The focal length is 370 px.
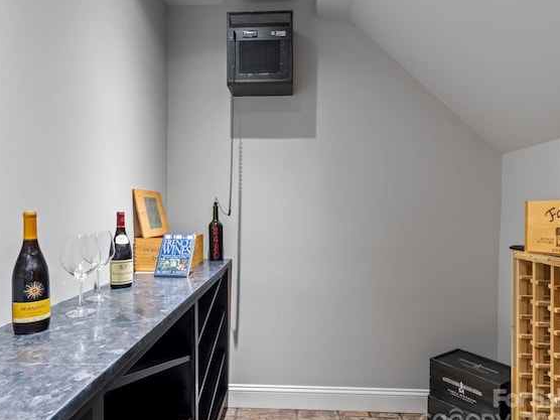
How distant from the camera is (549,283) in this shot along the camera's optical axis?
160cm

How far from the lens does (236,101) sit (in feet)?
8.01

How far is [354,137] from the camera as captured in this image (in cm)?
242

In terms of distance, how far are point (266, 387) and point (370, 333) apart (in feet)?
2.50

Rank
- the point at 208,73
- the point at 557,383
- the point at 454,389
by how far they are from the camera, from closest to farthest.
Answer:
the point at 557,383 → the point at 454,389 → the point at 208,73

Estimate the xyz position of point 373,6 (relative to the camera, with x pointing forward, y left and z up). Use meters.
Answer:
(2.11, -0.53, 1.16)

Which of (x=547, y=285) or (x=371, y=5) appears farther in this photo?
(x=371, y=5)

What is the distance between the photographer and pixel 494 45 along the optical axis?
170 centimetres

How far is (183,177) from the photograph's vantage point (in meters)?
2.47

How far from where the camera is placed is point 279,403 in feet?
7.93

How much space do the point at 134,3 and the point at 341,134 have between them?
1410mm

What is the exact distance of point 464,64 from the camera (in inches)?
76.7

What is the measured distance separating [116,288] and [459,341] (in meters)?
2.10

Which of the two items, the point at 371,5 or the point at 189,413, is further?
the point at 371,5

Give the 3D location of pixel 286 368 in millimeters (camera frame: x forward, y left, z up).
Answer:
(2439, -42, -1038)

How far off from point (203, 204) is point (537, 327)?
1.91 m

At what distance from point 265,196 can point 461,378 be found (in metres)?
1.54

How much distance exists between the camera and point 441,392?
7.06 ft

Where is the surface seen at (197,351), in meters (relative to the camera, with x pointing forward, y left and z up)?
(1.61, 0.36, -0.61)

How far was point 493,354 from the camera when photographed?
2406 mm

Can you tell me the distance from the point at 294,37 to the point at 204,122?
812 mm

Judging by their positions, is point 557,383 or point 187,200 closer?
point 557,383

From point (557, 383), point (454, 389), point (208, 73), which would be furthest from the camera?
point (208, 73)
